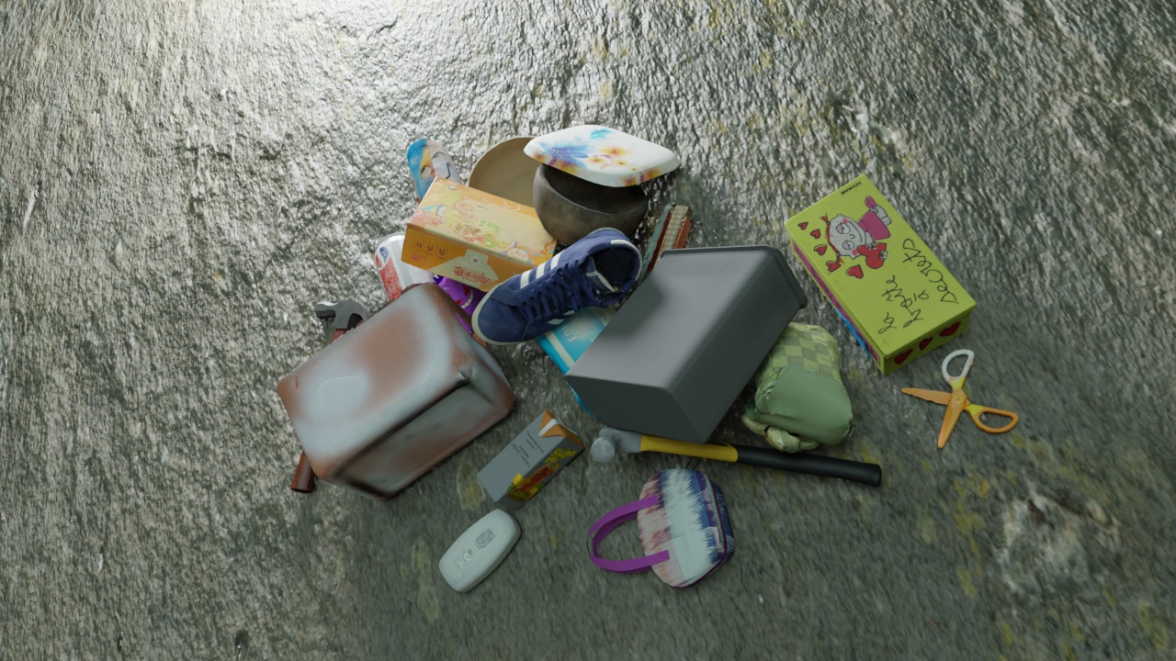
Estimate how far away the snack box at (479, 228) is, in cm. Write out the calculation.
Edges: (415, 210), (550, 258)
True size ≈ 19.9 cm
Size in the image = sqrt((550 - 415)^2 + (258 - 210)^2) = 143 px
Focal length ≈ 840 px
Depth = focal length * true size / size in the image = 840 * 19.9 / 143 = 116.9 cm
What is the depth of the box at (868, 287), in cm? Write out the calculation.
Edges: (820, 199), (938, 347)
True size ≈ 23.0 cm
Size in the image = sqrt((938 - 820)^2 + (347 - 199)^2) = 189 px
Depth = focal length * true size / size in the image = 840 * 23.0 / 189 = 102.2 cm
